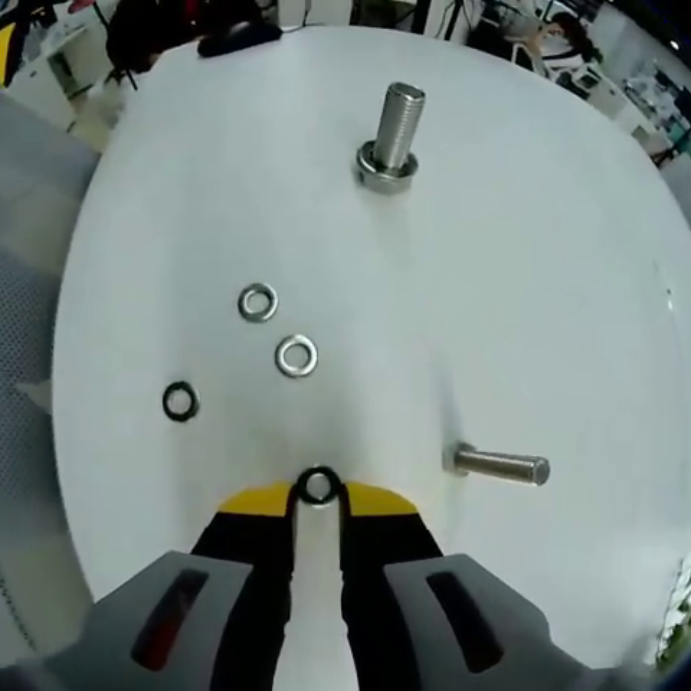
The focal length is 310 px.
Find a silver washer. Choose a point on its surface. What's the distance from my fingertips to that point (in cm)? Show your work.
Where the fingertips would meet: at (315, 492), depth ≈ 12.5 cm
Silver washer: at (297, 341), depth ≈ 13.7 cm
Ahead = object depth − fingertip depth = 13.7 − 12.5 = 1.2 cm
Right of the fingertips ≈ -0.8 cm
Down from the fingertips ≈ -6.7 cm
Straight-line distance = √(ahead² + right² + down²) = √(1.2² + (-0.8)² + (-6.7)²) = 6.9 cm
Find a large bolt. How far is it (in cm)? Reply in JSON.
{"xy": [386, 161], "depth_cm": 13.9}
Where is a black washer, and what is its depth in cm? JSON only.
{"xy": [326, 471], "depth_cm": 12.3}
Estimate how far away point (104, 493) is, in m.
0.120
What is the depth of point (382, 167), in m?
0.143
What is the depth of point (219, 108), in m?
0.184
